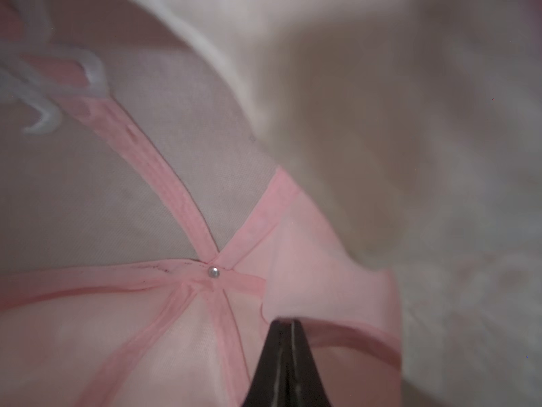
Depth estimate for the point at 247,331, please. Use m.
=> It's about 0.120 m away.
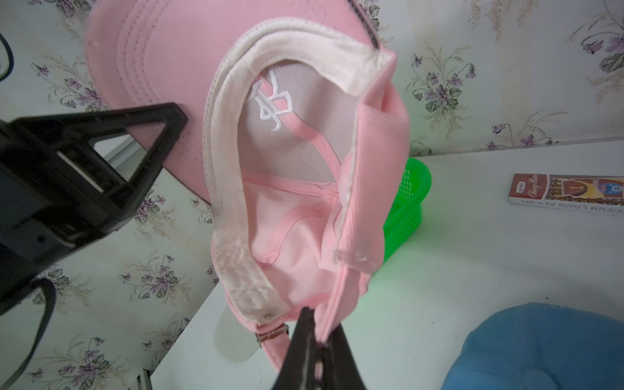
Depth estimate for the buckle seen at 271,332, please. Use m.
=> It's about 0.127 m away.
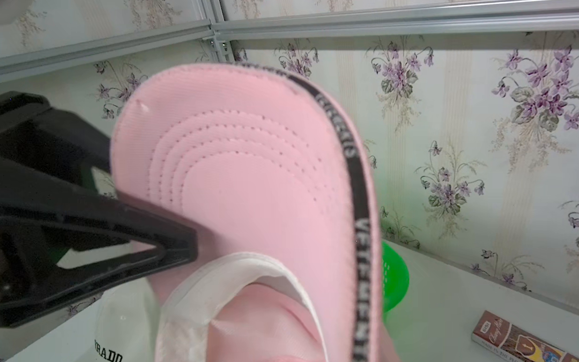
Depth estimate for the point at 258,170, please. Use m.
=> It's about 0.126 m away.
